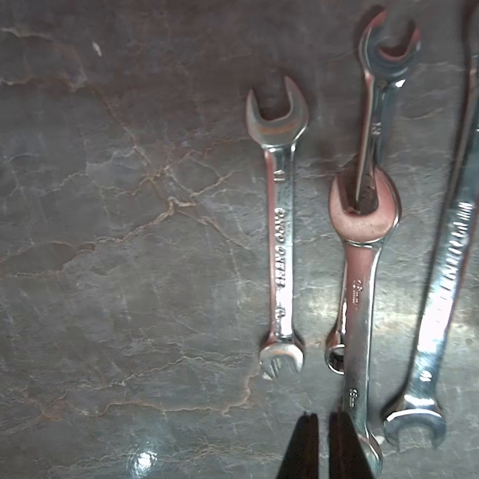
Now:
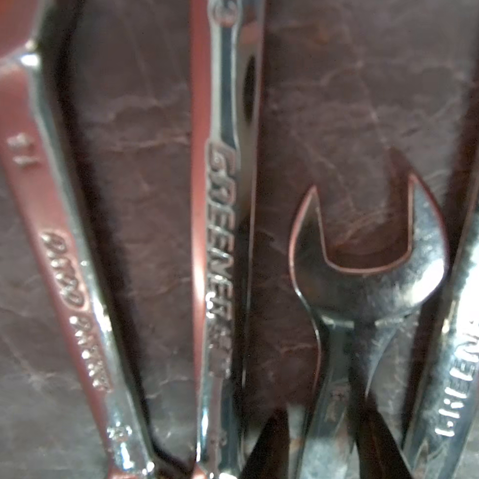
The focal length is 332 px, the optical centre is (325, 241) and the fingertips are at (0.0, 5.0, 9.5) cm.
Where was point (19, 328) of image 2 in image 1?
[242, 255]
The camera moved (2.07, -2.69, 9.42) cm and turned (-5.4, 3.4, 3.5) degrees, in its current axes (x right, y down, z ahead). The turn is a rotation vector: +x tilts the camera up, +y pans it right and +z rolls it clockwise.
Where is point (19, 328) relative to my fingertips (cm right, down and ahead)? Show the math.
Match in image 1: (242, 255)
Lens distortion: small
Without the rotation = (242, 255) rotated by (5.4, -3.4, -3.5) degrees = (221, 229)
Disparity in x = 221 - 19 = 202 px
Pixels from centre = 221 - 325 = -104 px
Depth = (focal length * move right - pixels from centre * move ahead) / disparity = (332 * 2.07 - (-104) * 9.42) / 202 = (687.24 - (-979.68)) / 202 = 1666.92 / 202 = 8.3 cm
Right of the camera: about -7.6 cm
Down from the camera: about 2.0 cm
From the fingertips = (right, down, depth) - fingertips = (-7.6, 2.0, 8.3) - (0.0, 5.0, 9.5) = (-7.6, -3.0, -1.2) cm
Would closing now pinch that exact spot? no
